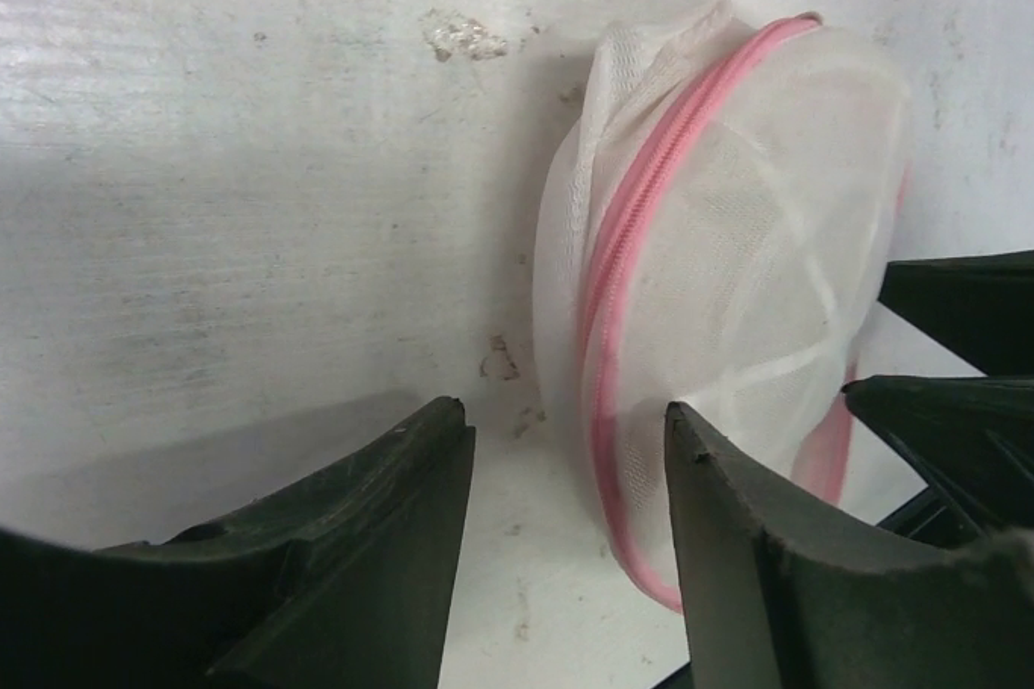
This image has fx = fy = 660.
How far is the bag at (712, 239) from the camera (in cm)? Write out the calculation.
Physical span ≈ 13.5 cm
Endpoints: (641, 588), (755, 32)
Span in pixels = √((755 − 641)² + (588 − 32)²) = 568 px
Distance = focal length × physical span / span in pixels = 660 × 13.5 / 568 = 15.7 cm
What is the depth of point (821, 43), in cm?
16.0
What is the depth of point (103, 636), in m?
0.043
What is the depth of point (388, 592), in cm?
9.0
